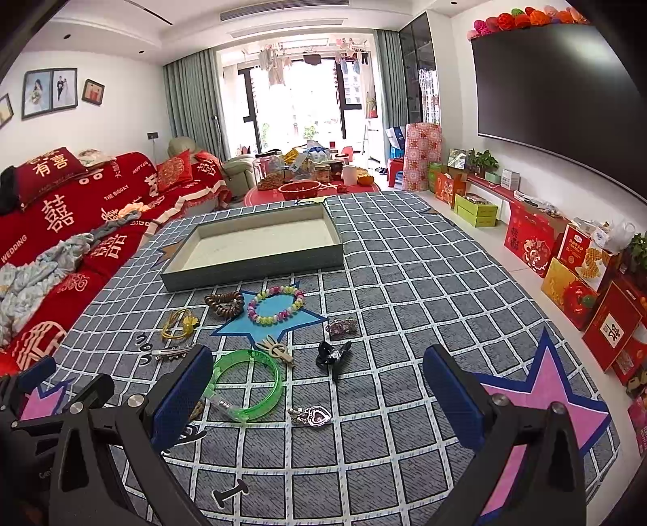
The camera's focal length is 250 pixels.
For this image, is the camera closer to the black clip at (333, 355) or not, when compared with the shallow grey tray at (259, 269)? yes
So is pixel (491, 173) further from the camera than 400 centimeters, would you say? no
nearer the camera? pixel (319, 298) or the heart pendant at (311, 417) the heart pendant at (311, 417)
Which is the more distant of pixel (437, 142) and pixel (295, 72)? pixel (295, 72)
